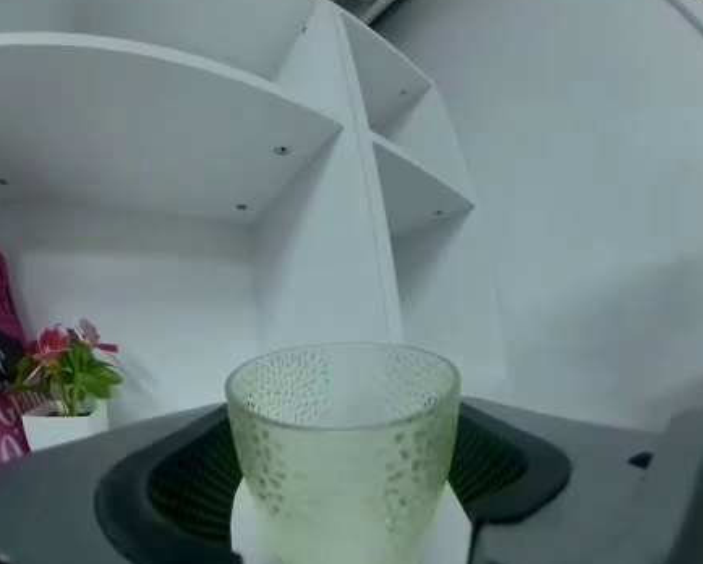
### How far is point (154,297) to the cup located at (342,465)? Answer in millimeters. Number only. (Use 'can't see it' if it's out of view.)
317

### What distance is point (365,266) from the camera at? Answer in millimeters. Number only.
186

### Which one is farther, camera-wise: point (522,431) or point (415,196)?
point (415,196)

